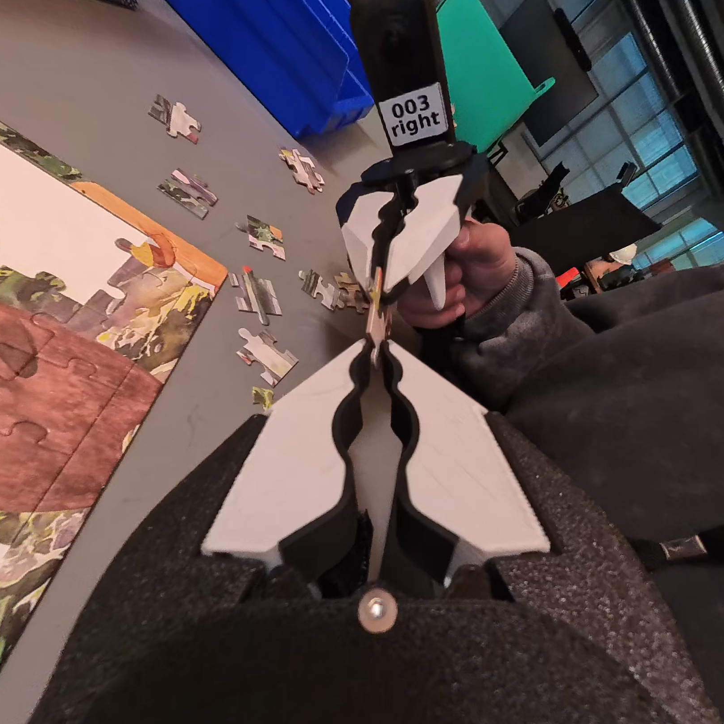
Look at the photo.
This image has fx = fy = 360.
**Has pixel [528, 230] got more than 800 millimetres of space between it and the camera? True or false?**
true

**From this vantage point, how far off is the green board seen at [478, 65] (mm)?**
1133 millimetres

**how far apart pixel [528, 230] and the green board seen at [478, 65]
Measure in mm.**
530 millimetres

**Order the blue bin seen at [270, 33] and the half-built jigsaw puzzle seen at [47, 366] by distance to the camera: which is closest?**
the half-built jigsaw puzzle

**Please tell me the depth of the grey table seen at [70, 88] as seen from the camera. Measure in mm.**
251 millimetres

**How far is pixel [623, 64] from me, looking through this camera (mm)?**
4628 millimetres

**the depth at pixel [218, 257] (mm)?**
262 millimetres

